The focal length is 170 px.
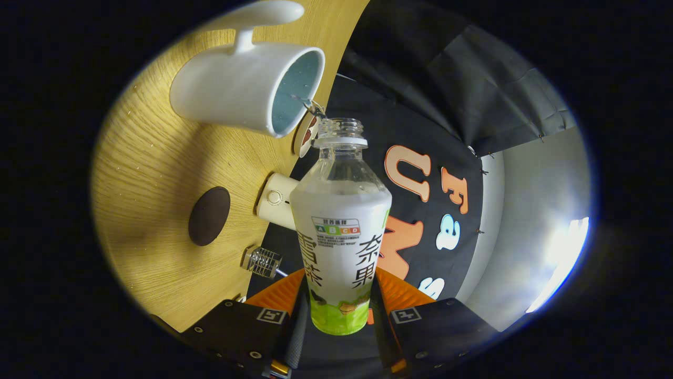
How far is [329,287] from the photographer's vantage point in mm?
95

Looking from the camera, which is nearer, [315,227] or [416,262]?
[315,227]

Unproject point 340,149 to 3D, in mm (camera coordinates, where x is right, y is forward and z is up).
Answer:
(0, 88, 28)

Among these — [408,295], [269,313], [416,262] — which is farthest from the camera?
[416,262]

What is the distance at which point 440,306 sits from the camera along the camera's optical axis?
0.198 ft

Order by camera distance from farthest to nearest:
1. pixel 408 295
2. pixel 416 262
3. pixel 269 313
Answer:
pixel 416 262, pixel 408 295, pixel 269 313

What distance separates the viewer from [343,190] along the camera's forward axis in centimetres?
7.8

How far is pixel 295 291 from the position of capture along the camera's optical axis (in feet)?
0.314

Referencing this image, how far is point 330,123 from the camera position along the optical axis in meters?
0.087

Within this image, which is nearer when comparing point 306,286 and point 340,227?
point 340,227

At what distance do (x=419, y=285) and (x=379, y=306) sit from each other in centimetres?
87.8

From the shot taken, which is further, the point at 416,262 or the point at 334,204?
the point at 416,262

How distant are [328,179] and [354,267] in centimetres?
5.7

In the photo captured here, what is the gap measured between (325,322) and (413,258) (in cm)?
74.4

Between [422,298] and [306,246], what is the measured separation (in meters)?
0.081

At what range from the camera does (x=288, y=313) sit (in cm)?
6.9

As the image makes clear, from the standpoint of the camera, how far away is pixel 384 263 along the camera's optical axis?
680 mm

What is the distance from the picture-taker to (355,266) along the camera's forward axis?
0.292 ft

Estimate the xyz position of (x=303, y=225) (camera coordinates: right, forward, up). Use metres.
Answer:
(-0.019, 0.086, -0.017)

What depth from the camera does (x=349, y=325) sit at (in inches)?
4.11

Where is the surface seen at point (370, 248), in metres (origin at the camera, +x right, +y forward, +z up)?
(0.017, 0.090, -0.033)

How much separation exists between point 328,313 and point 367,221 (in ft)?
0.317

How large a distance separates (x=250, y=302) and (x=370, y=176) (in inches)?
4.41
